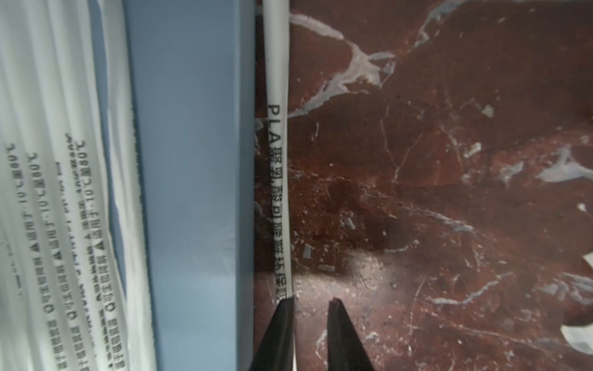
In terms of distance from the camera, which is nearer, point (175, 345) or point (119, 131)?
point (119, 131)

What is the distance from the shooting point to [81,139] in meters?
0.11

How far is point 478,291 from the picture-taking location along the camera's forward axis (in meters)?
0.11

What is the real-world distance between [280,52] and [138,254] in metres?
0.11

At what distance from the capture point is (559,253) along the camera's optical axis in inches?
4.01

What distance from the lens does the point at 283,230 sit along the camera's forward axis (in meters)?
0.11

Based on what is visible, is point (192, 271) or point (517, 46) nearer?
point (517, 46)

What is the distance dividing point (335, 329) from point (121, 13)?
136mm

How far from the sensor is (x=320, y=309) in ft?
0.40

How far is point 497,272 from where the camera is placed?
107 mm

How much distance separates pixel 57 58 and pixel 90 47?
1.3 cm

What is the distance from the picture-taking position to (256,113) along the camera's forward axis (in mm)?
102

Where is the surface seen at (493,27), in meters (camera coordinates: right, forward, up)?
(0.075, 0.085, 0.056)

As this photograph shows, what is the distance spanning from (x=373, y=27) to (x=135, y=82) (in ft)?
0.32

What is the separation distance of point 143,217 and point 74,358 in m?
0.08

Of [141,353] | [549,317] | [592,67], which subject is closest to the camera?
[592,67]

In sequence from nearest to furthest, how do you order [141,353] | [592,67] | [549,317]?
1. [592,67]
2. [549,317]
3. [141,353]

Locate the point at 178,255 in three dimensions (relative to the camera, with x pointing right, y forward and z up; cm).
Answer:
(-5.5, 11.8, -3.0)

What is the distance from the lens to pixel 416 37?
0.09 metres

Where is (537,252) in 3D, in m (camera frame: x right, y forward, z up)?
(0.107, 0.103, -0.028)

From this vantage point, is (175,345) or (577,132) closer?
(577,132)

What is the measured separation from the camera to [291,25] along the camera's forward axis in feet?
0.30

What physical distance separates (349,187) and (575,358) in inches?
5.31
